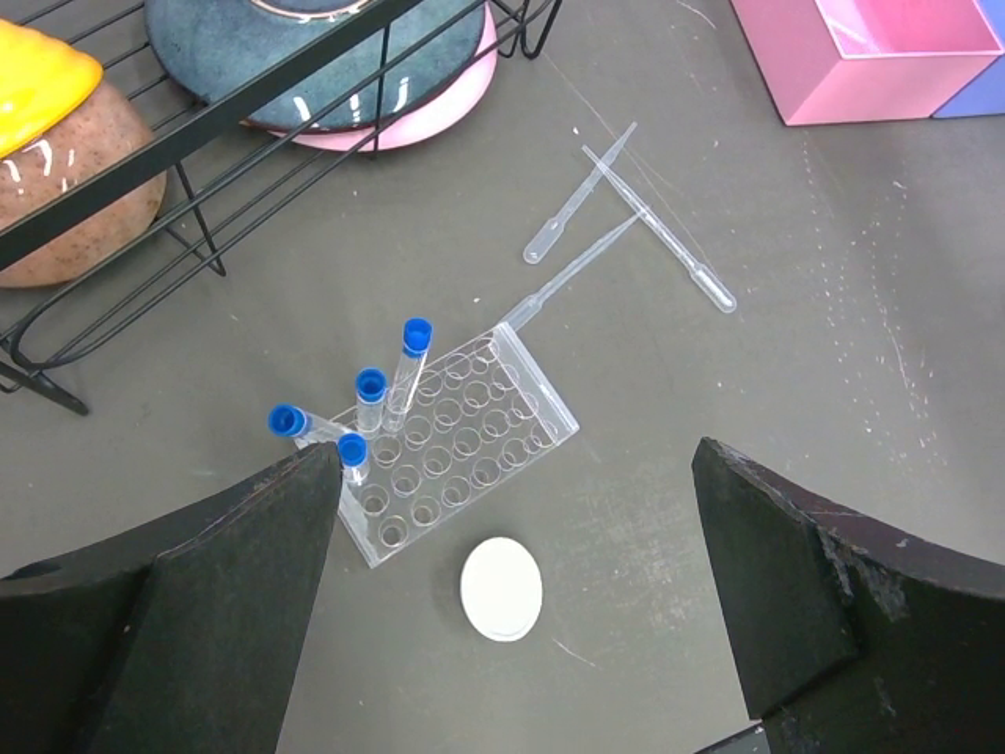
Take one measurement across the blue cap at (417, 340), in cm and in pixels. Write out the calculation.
Physical size ≈ 1.9 cm
Endpoints: (416, 357), (419, 318)
Apparent size = sqrt((419 - 416)^2 + (357 - 318)^2) = 39 px
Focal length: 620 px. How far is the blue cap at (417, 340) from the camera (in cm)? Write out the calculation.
Depth = focal length * physical size / apparent size = 620 * 1.9 / 39 = 30.2 cm
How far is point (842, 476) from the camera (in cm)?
40.1
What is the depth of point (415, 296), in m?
0.383
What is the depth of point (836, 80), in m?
0.444
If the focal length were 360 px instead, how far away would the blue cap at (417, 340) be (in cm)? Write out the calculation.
Depth = focal length * physical size / apparent size = 360 * 1.9 / 39 = 17.5 cm
